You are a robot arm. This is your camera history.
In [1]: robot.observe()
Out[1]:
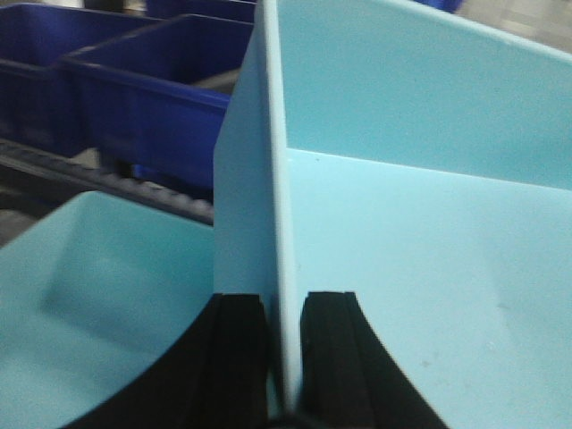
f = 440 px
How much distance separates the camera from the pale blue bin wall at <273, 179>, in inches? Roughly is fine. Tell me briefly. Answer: Depth: 4 inches.
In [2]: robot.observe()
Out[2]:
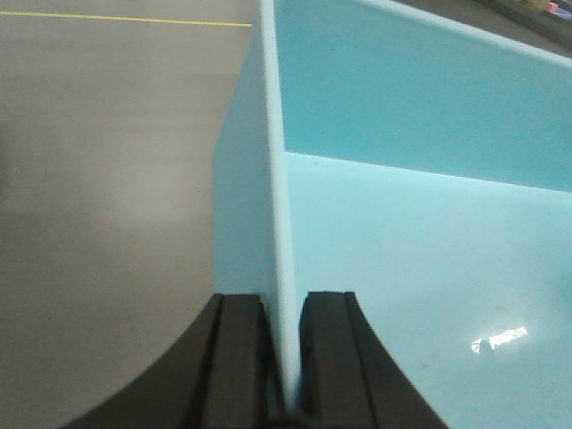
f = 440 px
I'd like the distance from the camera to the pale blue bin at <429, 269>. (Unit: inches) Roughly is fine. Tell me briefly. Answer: The depth is 9 inches.
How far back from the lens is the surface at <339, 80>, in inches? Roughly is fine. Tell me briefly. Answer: Around 8 inches.
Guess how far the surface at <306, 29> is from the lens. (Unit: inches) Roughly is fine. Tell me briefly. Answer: It's about 7 inches away.
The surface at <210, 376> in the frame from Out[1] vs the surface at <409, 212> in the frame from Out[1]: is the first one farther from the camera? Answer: no
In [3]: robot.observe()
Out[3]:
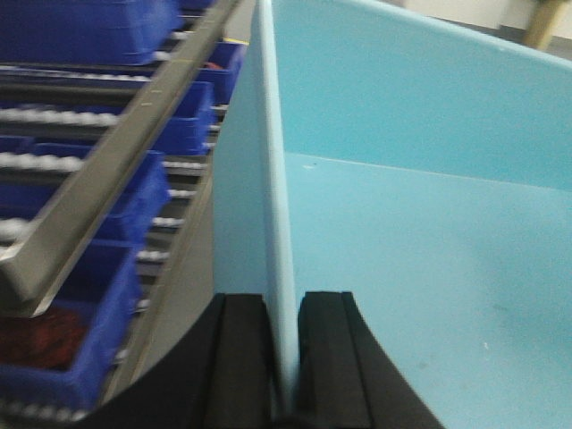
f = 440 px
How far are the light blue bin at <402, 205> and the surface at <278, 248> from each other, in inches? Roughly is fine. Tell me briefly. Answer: My estimate is 6 inches.
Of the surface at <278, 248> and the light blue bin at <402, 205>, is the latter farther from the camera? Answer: yes
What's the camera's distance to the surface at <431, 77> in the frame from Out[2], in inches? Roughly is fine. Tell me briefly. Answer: Roughly 8 inches.
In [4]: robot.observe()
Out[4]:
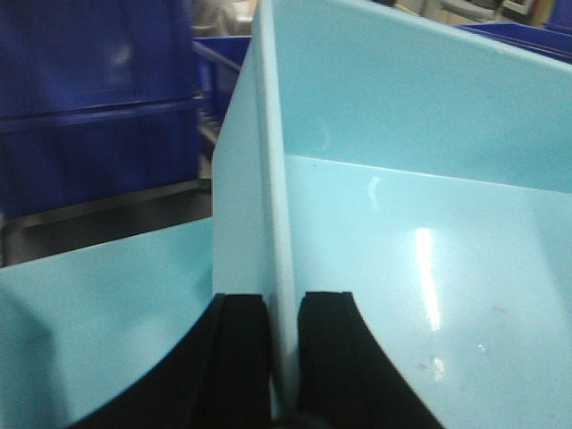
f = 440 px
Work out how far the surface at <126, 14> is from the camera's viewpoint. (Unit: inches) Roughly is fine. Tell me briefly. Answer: Looks like 24 inches.
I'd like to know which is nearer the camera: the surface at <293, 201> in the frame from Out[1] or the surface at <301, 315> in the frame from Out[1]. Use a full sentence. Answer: The surface at <301, 315> in the frame from Out[1] is nearer the lens.
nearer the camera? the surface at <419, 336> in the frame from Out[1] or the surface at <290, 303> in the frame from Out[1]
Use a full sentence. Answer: The closer one is the surface at <290, 303> in the frame from Out[1].
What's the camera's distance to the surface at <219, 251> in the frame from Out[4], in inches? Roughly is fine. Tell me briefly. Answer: Its depth is about 8 inches.
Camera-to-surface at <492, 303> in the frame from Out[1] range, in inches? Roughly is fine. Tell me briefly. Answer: Roughly 9 inches from the viewpoint.
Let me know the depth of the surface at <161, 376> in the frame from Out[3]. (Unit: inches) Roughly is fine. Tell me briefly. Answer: The depth is 3 inches.
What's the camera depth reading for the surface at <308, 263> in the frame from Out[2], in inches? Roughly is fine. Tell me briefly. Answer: 8 inches from the camera.
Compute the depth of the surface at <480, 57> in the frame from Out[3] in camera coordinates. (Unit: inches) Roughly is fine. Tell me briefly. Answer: Close to 9 inches.
